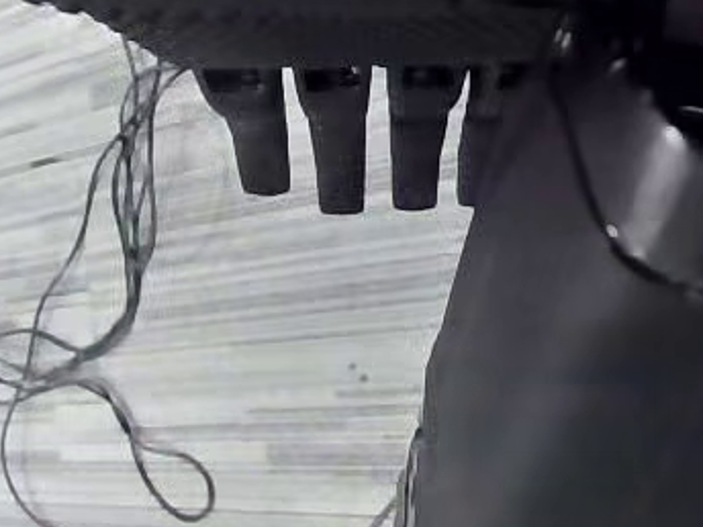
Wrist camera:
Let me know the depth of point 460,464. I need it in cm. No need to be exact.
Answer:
9 centimetres.
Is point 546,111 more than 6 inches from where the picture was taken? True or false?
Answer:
False.
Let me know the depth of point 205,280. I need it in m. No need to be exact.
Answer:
0.79 metres.
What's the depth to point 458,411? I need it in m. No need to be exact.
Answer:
0.09 metres.
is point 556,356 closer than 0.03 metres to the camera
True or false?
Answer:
False.
